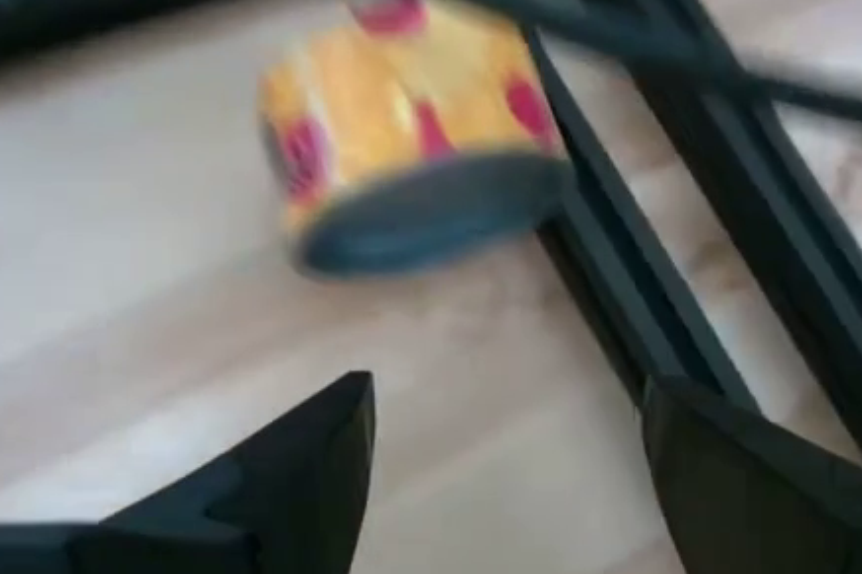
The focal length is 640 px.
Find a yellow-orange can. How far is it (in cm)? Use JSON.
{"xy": [417, 146], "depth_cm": 10.6}
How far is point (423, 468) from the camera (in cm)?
16.0
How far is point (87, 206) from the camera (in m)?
0.158
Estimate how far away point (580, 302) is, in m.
0.176
